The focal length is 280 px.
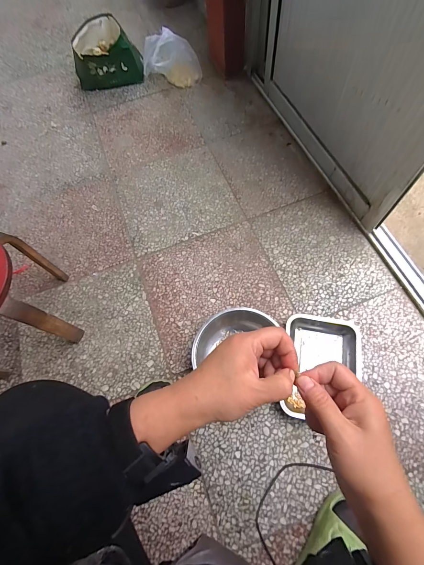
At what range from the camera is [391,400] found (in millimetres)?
724

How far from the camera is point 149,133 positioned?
1.206m

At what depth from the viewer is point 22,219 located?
1.048 meters

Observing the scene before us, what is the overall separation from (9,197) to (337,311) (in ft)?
4.114

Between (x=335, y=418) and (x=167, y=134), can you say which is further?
(x=167, y=134)

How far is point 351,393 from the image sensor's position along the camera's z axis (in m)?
0.254

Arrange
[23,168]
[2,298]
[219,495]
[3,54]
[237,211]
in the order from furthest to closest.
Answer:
[3,54], [23,168], [237,211], [219,495], [2,298]

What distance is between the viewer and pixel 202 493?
0.663 meters

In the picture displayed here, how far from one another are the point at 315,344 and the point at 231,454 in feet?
1.181

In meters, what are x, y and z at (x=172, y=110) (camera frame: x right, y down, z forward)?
(-0.176, -0.769, 1.256)

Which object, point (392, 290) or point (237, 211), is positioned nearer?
point (392, 290)

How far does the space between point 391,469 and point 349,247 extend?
2.566 ft

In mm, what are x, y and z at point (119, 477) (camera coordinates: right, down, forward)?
(-77, 162, 233)

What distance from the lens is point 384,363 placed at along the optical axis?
2.492 ft

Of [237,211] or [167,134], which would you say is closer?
[237,211]

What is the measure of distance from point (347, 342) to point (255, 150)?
794 millimetres

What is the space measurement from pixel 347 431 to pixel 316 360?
1.813ft

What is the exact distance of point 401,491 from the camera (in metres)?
0.216

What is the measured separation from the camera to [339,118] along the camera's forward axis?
0.850 meters

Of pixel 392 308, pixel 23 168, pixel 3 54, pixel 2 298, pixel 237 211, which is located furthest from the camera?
pixel 3 54

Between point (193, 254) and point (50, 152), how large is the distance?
2.733 ft

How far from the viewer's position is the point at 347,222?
36.66 inches

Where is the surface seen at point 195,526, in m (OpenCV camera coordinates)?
(-0.036, 0.557, 0.640)
